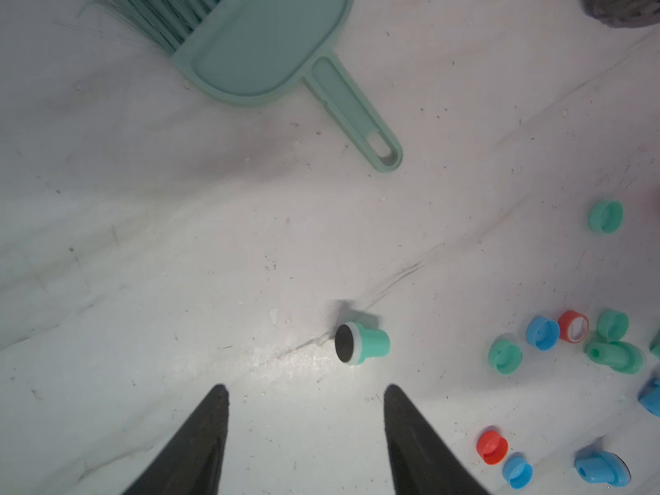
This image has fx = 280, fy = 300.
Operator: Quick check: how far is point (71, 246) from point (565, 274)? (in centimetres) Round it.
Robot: 37
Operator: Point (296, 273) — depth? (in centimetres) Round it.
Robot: 19
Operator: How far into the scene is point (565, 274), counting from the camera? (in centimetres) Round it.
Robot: 26
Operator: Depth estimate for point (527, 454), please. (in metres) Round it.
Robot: 0.29
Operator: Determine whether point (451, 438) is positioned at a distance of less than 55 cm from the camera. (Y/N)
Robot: Y.
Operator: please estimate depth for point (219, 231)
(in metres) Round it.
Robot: 0.17
